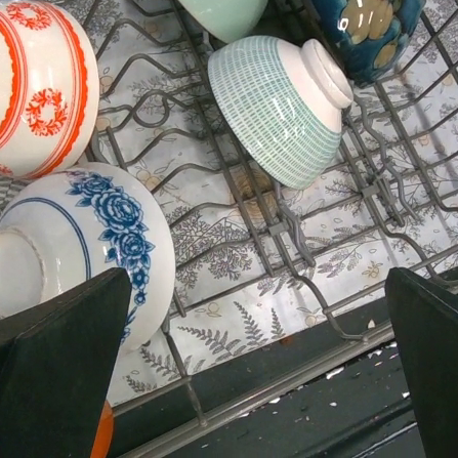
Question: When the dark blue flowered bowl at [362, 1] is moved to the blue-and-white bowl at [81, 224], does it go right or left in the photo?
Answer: left

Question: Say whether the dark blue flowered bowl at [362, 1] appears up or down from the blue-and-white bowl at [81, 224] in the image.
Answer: up

